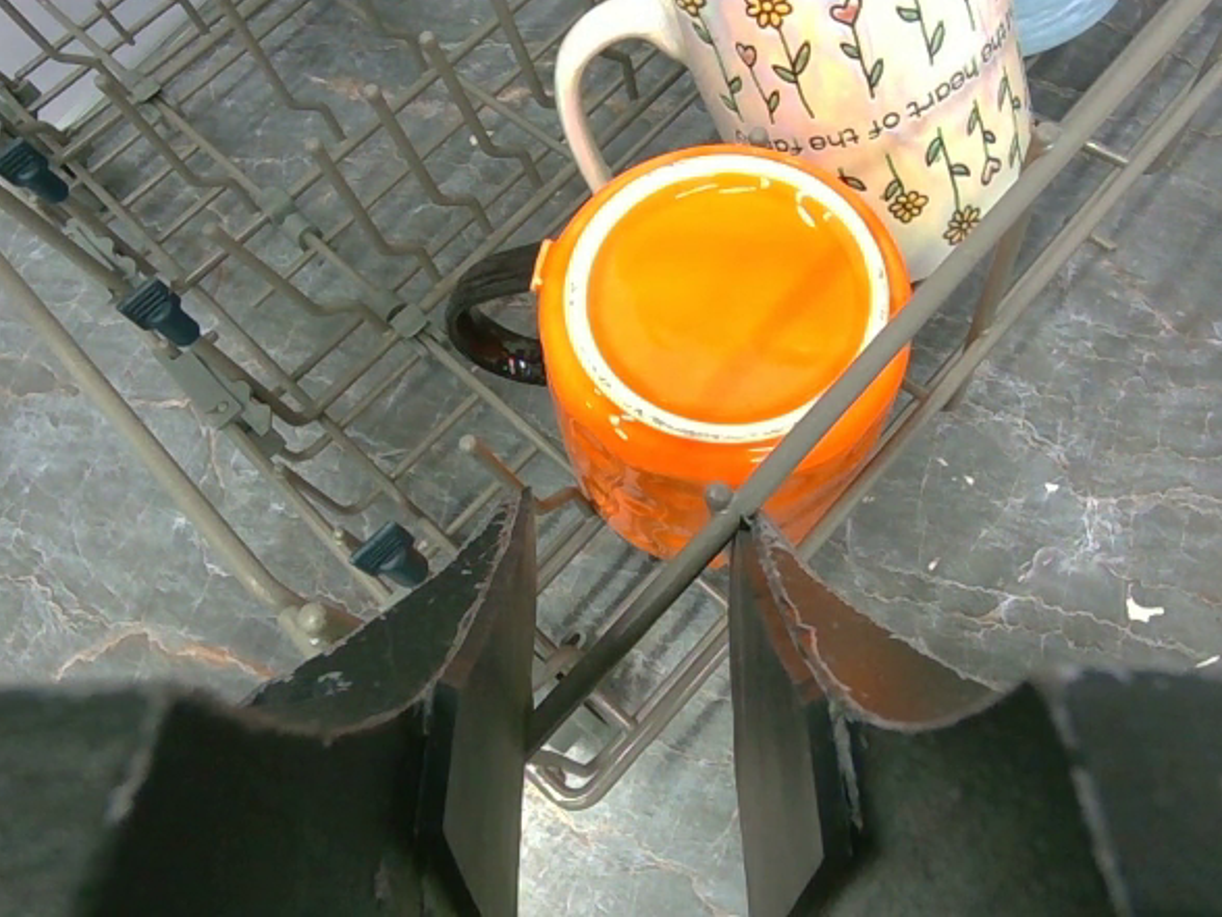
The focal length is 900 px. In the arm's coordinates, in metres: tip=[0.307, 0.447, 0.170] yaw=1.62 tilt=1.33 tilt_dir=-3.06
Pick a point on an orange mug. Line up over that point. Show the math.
Orange mug: at (718, 281)
Going straight down, the gripper lands at: (707, 677)
Gap right in the picture ≈ 0.014 m
Gap up in the picture ≈ 0.063 m
Picture right, in the arm's axes = (cos(yaw), sin(yaw)) = (cos(1.62), sin(1.62)) = (-0.049, 0.999)
Picture up, in the arm's axes = (-sin(yaw), cos(yaw)) = (-0.999, -0.049)
Move = gap right × picture right + gap up × picture up = 0.014 × (-0.049, 0.999) + 0.063 × (-0.999, -0.049) = (-0.064, 0.011) m
New position = tip + move = (0.307, 0.447) + (-0.064, 0.011) = (0.243, 0.458) m
Distance to move = √((-0.064)² + 0.011²) = 0.065 m
Lined up before the move (within 0.02 m)? 0.065 ≥ 0.02, so no
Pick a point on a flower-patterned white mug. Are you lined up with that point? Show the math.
Flower-patterned white mug: at (834, 21)
Going straight down, the gripper lands at: (707, 677)
Gap right in the picture ≈ 0.045 m
Gap up in the picture ≈ 0.130 m
Picture right, in the arm's axes = (cos(yaw), sin(yaw)) = (cos(1.62), sin(1.62)) = (-0.049, 0.999)
Picture up, in the arm's axes = (-sin(yaw), cos(yaw)) = (-0.999, -0.049)
Move = gap right × picture right + gap up × picture up = 0.045 × (-0.049, 0.999) + 0.130 × (-0.999, -0.049) = (-0.132, 0.039) m
New position = tip + move = (0.307, 0.447) + (-0.132, 0.039) = (0.175, 0.486) m
Distance to move = √((-0.132)² + 0.039²) = 0.138 m
Lined up (within 0.02 m)? 0.138 ≥ 0.02, so no
